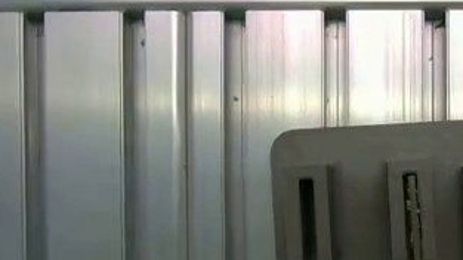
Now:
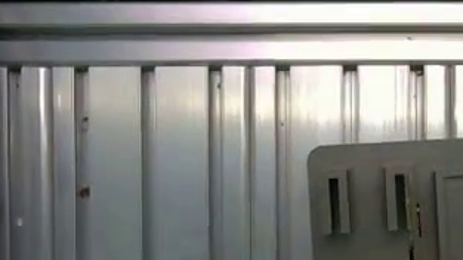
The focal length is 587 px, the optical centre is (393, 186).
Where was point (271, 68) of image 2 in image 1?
[218, 15]
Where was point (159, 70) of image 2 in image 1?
[50, 17]
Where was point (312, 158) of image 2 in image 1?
[279, 149]
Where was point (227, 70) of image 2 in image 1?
[151, 17]
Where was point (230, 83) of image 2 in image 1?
[155, 37]
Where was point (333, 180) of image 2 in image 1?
[306, 182]
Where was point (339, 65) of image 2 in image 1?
[319, 11]
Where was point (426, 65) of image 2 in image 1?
[449, 10]
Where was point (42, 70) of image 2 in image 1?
out of view
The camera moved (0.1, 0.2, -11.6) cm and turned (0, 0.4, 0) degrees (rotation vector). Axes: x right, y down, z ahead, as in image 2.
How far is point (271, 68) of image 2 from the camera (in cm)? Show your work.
Match in image 1: (218, 15)
Lens distortion: small
With the camera's turn undone = (218, 15) rotated by (0, -0.4, 0) degrees = (214, 15)
Parallax in x = 214 − 271 = -57 px
Pixels from centre = 214 − 393 = -179 px
Depth = (focal length × move right − pixels from centre × move ahead) / parallax = (587 × 0.1 − (-179) × (-11.6)) / (-57) = (58.7 − 2076.4) / (-57) = -2017.7 / (-57) = 35.4 cm
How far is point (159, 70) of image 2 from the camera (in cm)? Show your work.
Match in image 1: (50, 17)
Lens distortion: small
With the camera's turn undone = (50, 17) rotated by (0, -0.4, 0) degrees = (44, 16)
Parallax in x = 44 − 159 = -115 px
Pixels from centre = 44 − 393 = -349 px
Depth = (focal length × move right − pixels from centre × move ahead) / parallax = (587 × 0.1 − (-349) × (-11.6)) / (-115) = (58.7 − 4048.4) / (-115) = -3989.7 / (-115) = 34.7 cm
